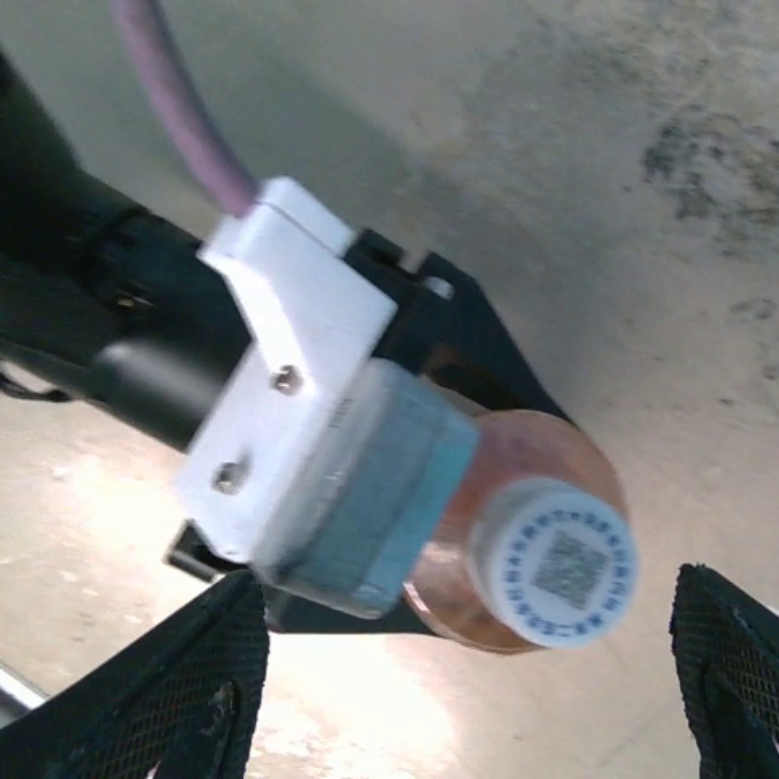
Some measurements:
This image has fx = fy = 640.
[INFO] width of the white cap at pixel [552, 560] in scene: 3.0 cm
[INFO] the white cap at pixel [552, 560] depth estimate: 10.7 cm
